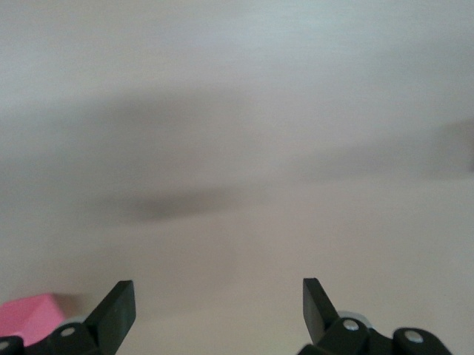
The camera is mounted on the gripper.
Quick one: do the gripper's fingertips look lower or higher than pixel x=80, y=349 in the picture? Higher
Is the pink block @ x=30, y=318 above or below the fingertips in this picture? Below
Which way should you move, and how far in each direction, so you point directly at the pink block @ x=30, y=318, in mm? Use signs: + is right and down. (-230, 122)
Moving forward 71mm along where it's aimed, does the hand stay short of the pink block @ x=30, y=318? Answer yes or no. Yes
